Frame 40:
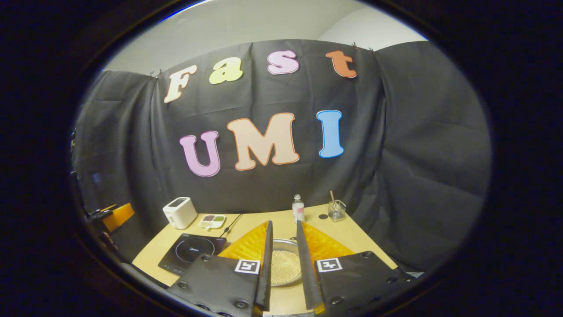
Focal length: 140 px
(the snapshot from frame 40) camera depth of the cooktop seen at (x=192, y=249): 0.42 metres
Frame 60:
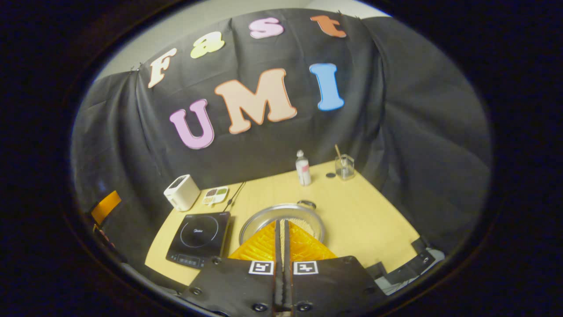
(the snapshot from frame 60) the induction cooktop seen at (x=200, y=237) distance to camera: 0.42 metres
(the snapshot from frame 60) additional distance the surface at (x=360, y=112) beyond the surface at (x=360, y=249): 0.44 metres
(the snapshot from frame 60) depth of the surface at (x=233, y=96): 0.63 metres
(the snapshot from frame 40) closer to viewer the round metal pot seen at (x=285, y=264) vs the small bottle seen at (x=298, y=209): the round metal pot
